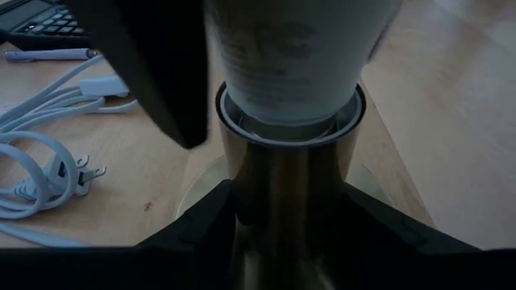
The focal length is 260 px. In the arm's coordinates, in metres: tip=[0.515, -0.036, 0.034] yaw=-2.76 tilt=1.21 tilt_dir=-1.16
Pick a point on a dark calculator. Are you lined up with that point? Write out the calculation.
Dark calculator: pixel (40, 26)
Spot straight below the gripper: (286, 232)
Error right in the image ≈ -0.289 m
Error up in the image ≈ 0.279 m
Image right, in the arm's axes = (cos(yaw), sin(yaw)) = (cos(-2.76), sin(-2.76)) = (-0.928, -0.372)
Image up, in the arm's axes = (-sin(yaw), cos(yaw)) = (0.372, -0.928)
Move = error right × image right + error up × image up = -0.289 × (-0.928, -0.372) + 0.279 × (0.372, -0.928) = (0.372, -0.151) m
New position = tip + move = (0.515, -0.036) + (0.372, -0.151) = (0.887, -0.187) m
Distance to move = √(0.372² + (-0.151)²) = 0.401 m
Lined up (within 0.02 m)? 0.401 ≥ 0.02, so no
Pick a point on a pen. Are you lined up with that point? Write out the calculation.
Pen: pixel (74, 53)
Spot straight below the gripper: (286, 232)
Error right in the image ≈ -0.228 m
Error up in the image ≈ 0.229 m
Image right, in the arm's axes = (cos(yaw), sin(yaw)) = (cos(-2.76), sin(-2.76)) = (-0.928, -0.372)
Image up, in the arm's axes = (-sin(yaw), cos(yaw)) = (0.372, -0.928)
Move = error right × image right + error up × image up = -0.228 × (-0.928, -0.372) + 0.229 × (0.372, -0.928) = (0.297, -0.128) m
New position = tip + move = (0.515, -0.036) + (0.297, -0.128) = (0.812, -0.164) m
Distance to move = √(0.297² + (-0.128)²) = 0.323 m
Lined up (within 0.02 m)? 0.323 ≥ 0.02, so no
